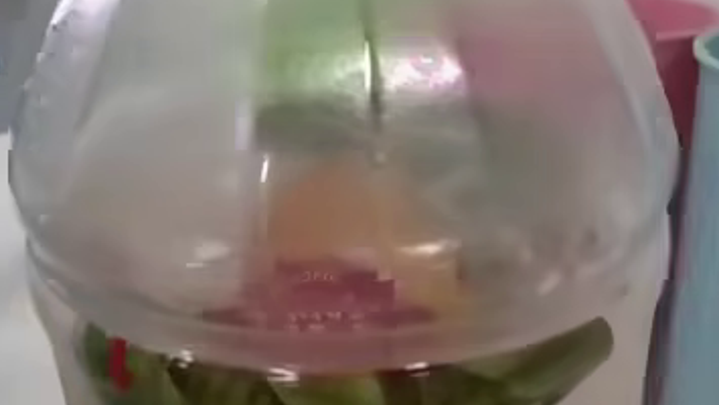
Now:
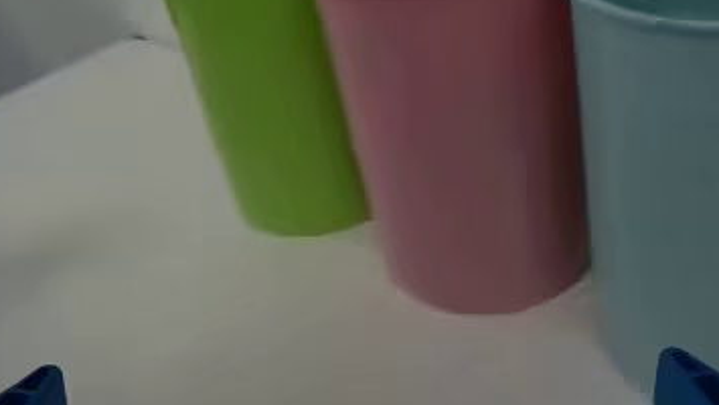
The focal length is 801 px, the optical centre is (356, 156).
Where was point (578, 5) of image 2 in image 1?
[712, 78]
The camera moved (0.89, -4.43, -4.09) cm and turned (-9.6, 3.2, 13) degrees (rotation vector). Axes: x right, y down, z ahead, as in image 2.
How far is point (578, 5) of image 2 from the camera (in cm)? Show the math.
Match in image 1: (712, 78)
Lens distortion: small
With the camera's turn undone = (712, 78) rotated by (9.6, -3.2, -13) degrees = (630, -132)
Parallax in y = -132 - 5 = -137 px
Pixels from centre = -132 - 156 = -288 px
Depth = (focal length * move down - pixels from centre * move ahead) / parallax = (801 * (-4.43) - (-288) * (-4.09)) / (-137) = (-3548.43 - 1177.92) / (-137) = -4726.35 / (-137) = 34.5 cm
